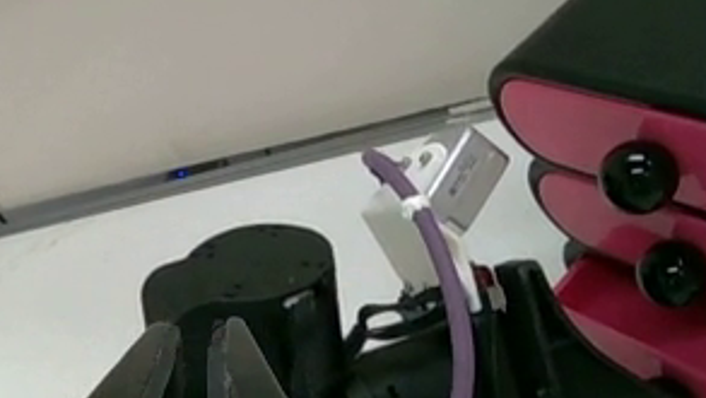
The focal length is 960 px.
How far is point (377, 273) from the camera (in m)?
0.66
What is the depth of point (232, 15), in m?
0.79
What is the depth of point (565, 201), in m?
0.45
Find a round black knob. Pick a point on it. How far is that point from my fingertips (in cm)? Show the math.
Where the fingertips would meet: pixel (197, 340), depth: about 14.9 cm
Round black knob: pixel (642, 174), depth: about 37.0 cm
Ahead = object depth - fingertip depth = 37.0 - 14.9 = 22.1 cm
Right of the fingertips: about 16.6 cm
Down from the fingertips: about -3.6 cm
Straight-line distance = sqrt(ahead^2 + right^2 + down^2) = sqrt(22.1^2 + 16.6^2 + (-3.6)^2) = 27.9 cm
